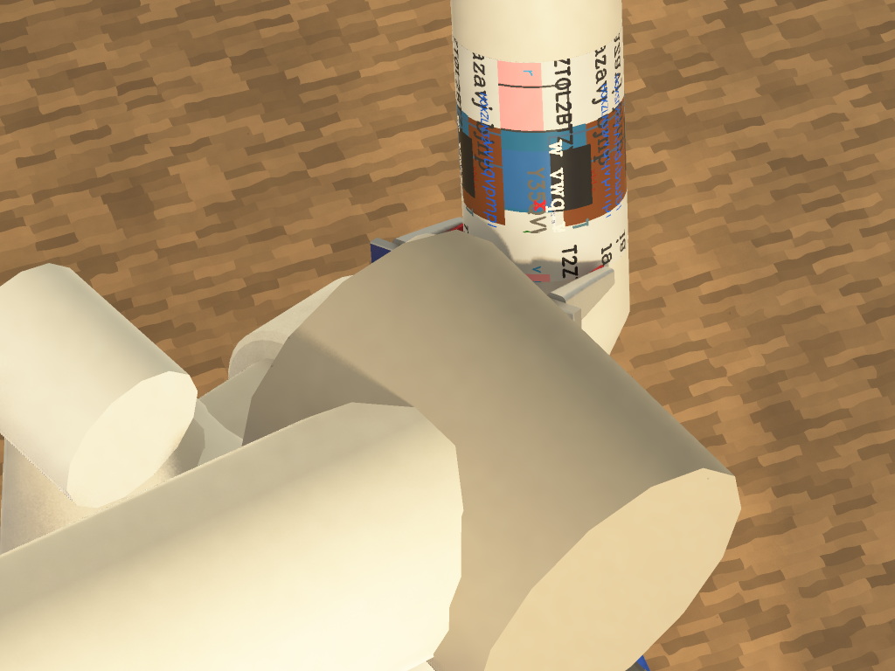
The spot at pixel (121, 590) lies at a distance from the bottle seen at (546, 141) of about 56.3 centimeters.
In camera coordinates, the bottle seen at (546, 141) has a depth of 137.9 centimeters.
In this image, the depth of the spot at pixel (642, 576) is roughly 94.9 centimeters.
